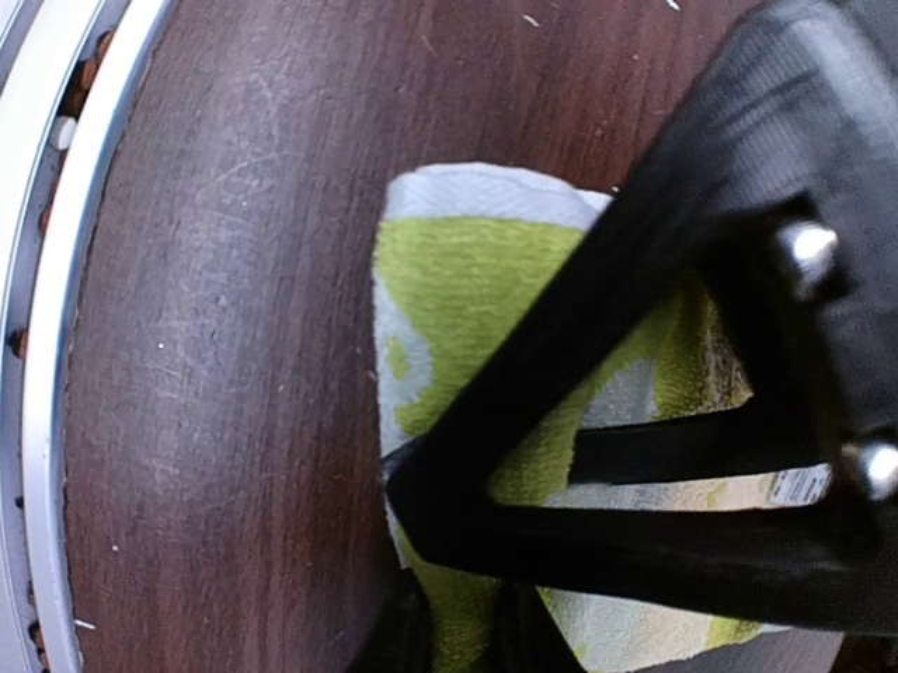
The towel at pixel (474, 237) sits 7.2 centimeters from the gripper's fingertips.
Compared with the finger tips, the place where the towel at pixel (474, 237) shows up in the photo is higher.
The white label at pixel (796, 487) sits 10.2 centimeters from the gripper's fingertips.
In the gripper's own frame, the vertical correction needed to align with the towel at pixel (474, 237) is 7.1 centimeters up.
